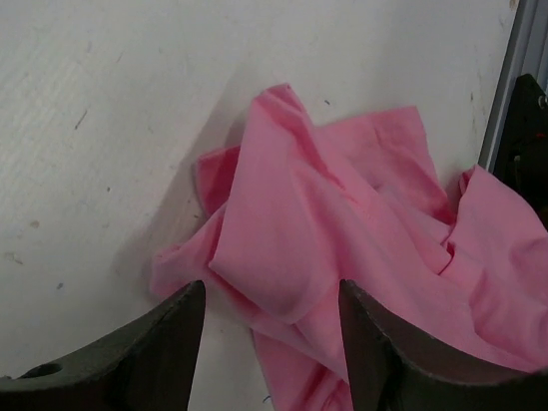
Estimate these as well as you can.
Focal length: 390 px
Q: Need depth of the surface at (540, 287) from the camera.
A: I'd estimate 28.6 cm.
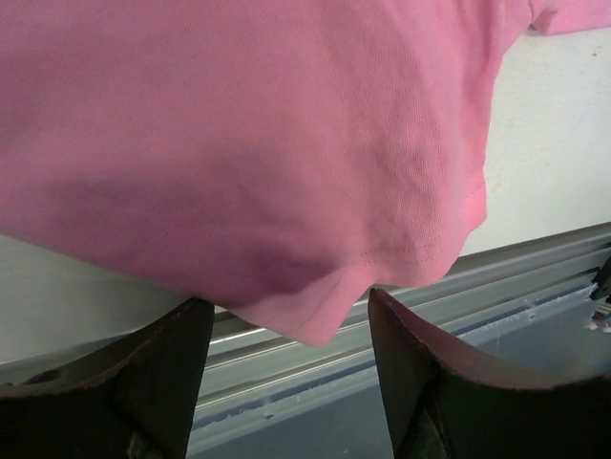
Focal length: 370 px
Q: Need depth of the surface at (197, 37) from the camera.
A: I'd estimate 9.4 cm.
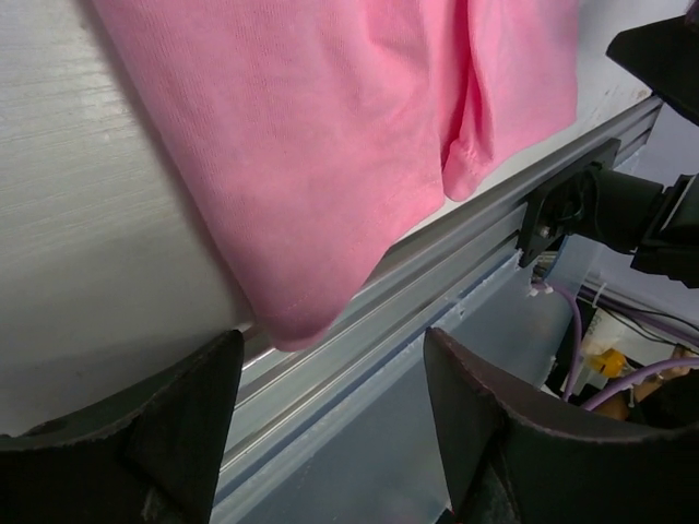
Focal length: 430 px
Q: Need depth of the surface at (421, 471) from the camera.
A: I'd estimate 42.6 cm.
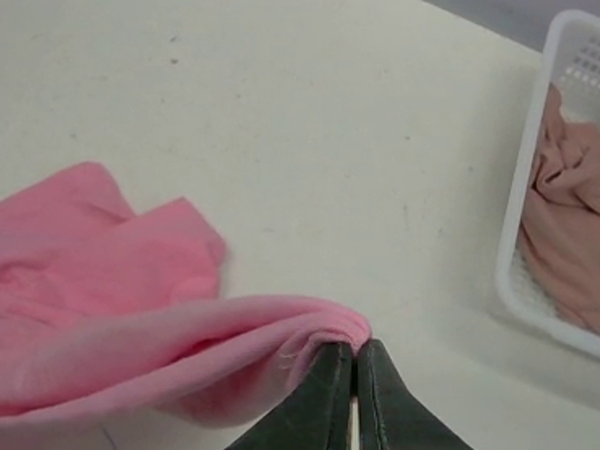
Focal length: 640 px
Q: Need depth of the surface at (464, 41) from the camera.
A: I'd estimate 73.8 cm.
